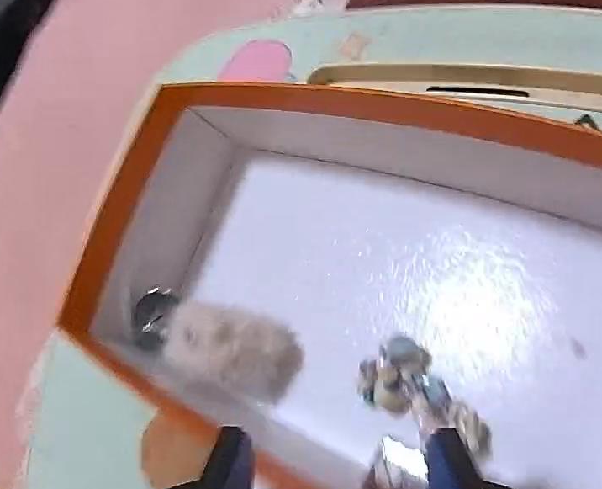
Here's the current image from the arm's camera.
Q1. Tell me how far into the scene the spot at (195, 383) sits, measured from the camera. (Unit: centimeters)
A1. Approximately 22.4 cm

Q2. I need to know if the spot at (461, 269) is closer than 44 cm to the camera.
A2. Yes

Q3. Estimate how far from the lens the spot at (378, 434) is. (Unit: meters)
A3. Approximately 0.195 m

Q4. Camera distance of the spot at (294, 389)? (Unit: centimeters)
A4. Approximately 22.1 cm

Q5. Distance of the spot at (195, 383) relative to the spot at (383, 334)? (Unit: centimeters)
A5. Approximately 8.7 cm

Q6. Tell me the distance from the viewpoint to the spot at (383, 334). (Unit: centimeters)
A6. Approximately 20.9 cm

